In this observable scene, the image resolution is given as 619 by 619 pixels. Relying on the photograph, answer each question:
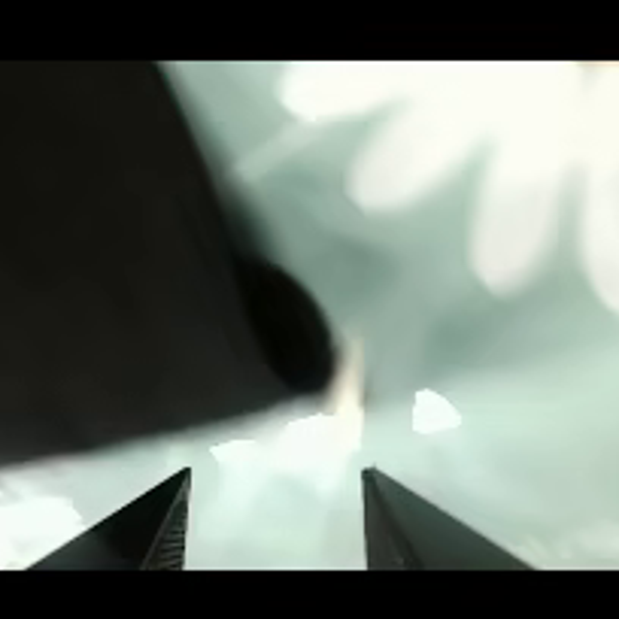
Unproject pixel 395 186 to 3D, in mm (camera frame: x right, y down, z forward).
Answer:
(18, -26, 149)

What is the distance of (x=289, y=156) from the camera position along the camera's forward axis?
0.504 feet

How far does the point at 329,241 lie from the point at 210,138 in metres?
0.035

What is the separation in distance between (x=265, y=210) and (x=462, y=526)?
0.084 metres

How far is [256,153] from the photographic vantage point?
15.6 centimetres

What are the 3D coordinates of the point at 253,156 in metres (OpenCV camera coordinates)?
(-0.013, -0.034, 0.157)

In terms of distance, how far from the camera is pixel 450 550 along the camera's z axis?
0.453ft

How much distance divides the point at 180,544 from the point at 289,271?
0.247 feet

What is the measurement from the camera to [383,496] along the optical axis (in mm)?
172

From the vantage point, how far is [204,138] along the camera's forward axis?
0.158 m

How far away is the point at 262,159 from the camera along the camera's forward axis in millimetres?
156

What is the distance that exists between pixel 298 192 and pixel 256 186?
0.034 ft

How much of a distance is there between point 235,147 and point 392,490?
9.2 centimetres

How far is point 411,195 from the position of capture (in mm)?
149

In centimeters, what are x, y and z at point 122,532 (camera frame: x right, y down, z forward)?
(-3.9, 4.7, 14.3)

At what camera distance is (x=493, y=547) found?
0.140 m

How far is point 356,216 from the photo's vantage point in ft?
0.513
